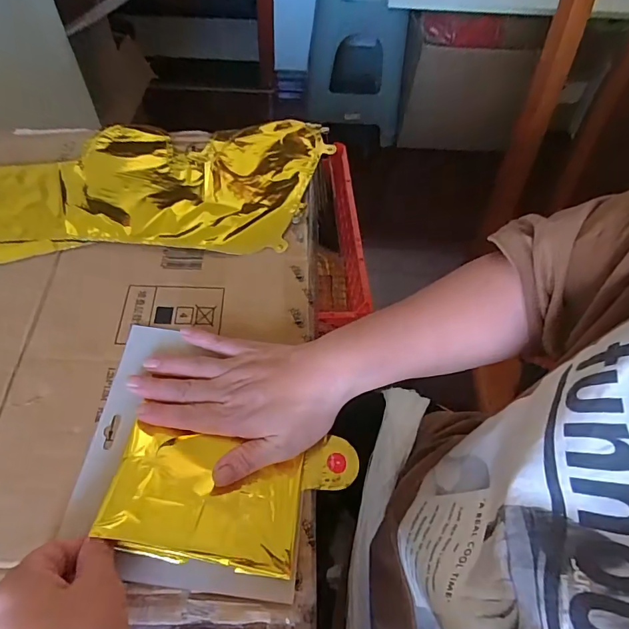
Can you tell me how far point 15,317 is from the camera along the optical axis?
374 millimetres

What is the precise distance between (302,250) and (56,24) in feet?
3.792

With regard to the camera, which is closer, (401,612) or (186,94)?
(401,612)

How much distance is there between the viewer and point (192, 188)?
0.484 m

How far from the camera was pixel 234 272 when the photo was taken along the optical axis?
1.378ft

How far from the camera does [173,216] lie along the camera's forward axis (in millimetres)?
449

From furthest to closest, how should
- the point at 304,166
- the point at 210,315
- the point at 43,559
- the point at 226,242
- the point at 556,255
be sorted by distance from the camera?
the point at 304,166, the point at 226,242, the point at 210,315, the point at 556,255, the point at 43,559

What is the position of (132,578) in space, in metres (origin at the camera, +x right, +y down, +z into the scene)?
(-0.119, 0.173, 0.266)

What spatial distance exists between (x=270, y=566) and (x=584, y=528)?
0.181 metres

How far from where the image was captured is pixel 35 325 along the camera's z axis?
0.370 m

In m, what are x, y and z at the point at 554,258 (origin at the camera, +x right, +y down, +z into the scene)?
(0.168, -0.038, 0.321)

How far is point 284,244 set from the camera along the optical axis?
1.461 ft

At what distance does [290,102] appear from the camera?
74.72 inches

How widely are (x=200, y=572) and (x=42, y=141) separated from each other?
21.08 inches

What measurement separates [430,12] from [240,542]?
1755mm

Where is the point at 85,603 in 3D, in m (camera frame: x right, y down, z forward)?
(-0.114, 0.144, 0.200)

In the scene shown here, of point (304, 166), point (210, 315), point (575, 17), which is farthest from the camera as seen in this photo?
point (575, 17)

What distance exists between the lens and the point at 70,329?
0.369 m

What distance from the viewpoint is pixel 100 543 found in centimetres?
25.3

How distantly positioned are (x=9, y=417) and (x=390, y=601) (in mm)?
344

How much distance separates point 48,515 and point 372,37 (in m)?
1.740

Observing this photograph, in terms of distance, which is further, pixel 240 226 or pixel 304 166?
pixel 304 166

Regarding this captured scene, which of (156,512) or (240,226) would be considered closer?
(156,512)
